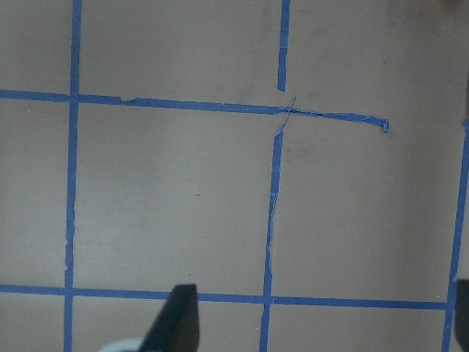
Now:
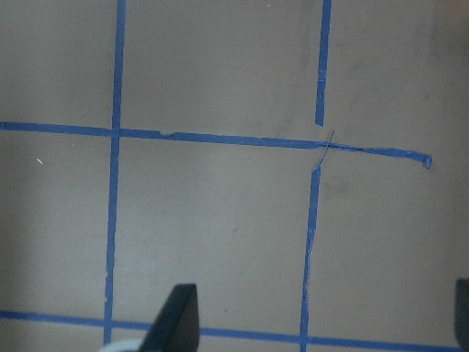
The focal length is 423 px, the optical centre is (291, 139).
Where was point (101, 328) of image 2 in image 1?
[61, 297]
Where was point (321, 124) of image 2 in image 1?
[283, 90]
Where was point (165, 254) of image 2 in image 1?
[127, 221]
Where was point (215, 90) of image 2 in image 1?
[177, 55]
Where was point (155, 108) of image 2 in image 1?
[115, 74]
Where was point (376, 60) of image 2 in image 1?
[336, 27]
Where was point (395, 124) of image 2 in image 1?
[354, 90]
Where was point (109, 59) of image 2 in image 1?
[66, 23]
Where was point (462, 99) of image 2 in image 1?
[417, 66]
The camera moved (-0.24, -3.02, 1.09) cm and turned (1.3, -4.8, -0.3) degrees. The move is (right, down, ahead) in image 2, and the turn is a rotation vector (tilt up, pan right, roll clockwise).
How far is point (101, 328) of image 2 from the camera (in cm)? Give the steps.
Match in image 1: (61, 297)
Lens distortion: small
With the camera's turn undone = (61, 297) rotated by (-1.3, 4.8, 0.3) degrees = (102, 300)
Shift in y = 300 − 328 = -28 px
Pixels from centre = 300 − 139 = 161 px
Depth = (focal length × move down − pixels from centre × move ahead) / shift = (423 × (-3.02) − 161 × 1.09) / (-28) = (-1277.46 − 175.49) / (-28) = -1452.95 / (-28) = 51.9 cm
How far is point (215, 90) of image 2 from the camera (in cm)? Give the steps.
Match in image 1: (177, 55)
Lens distortion: small
With the camera's turn undone = (177, 55) rotated by (-1.3, 4.8, 0.3) degrees = (215, 66)
Shift in y = 66 − 90 = -24 px
Pixels from centre = 66 − 139 = -73 px
Depth = (focal length × move down − pixels from centre × move ahead) / shift = (423 × (-3.02) − (-73) × 1.09) / (-24) = (-1277.46 − (-79.57)) / (-24) = -1197.89 / (-24) = 49.9 cm
